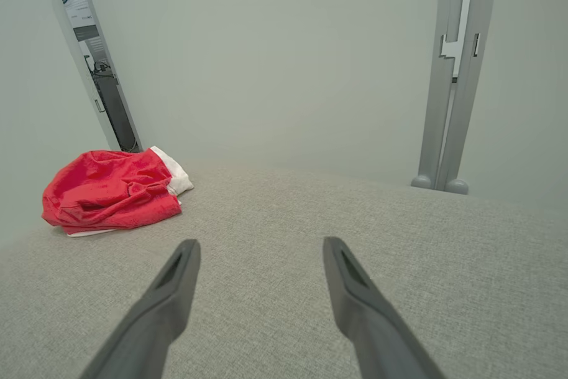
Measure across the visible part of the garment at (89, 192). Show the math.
Real size ≈ 16.3 cm
Opposite edges: (43, 199), (169, 181)
Apparent size = √((169 − 43)² + (199 − 181)²) = 127 px
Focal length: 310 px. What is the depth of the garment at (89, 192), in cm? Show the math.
Distance = focal length × real size / apparent size = 310 × 16.3 / 127 = 39.8 cm
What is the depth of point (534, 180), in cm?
53.2
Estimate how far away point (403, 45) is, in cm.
55.2
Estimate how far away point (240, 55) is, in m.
0.747
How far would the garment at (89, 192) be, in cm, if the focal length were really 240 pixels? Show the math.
Distance = focal length × real size / apparent size = 240 × 16.3 / 127 = 30.8 cm
